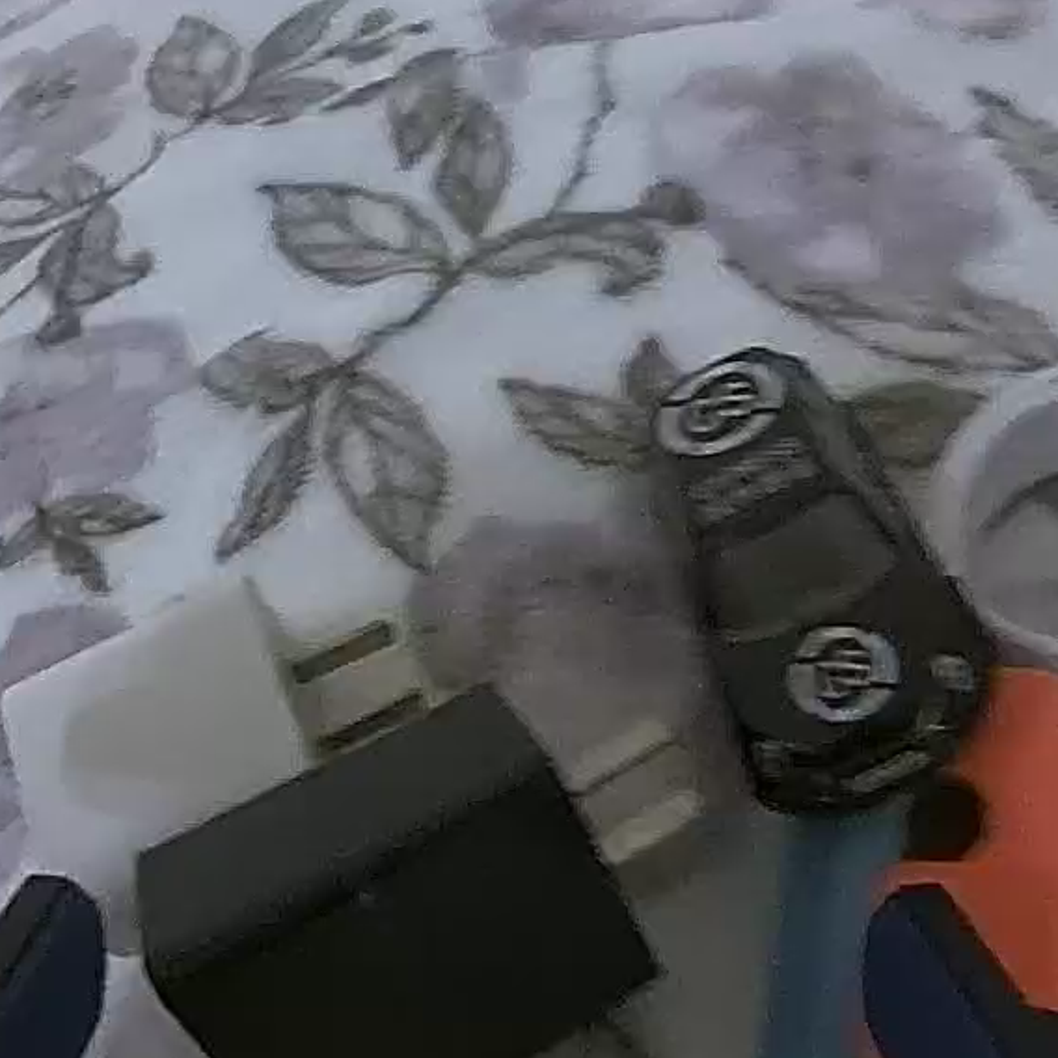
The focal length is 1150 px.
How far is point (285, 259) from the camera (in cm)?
22.4
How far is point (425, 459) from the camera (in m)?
0.192
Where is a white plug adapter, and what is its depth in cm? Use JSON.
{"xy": [174, 710], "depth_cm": 15.0}
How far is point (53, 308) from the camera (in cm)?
23.4
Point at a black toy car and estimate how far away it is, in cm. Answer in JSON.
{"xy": [818, 606], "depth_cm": 12.8}
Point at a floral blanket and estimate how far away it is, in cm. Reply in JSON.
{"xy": [380, 103], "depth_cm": 24.1}
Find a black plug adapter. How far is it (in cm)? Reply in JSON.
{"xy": [397, 950], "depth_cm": 11.8}
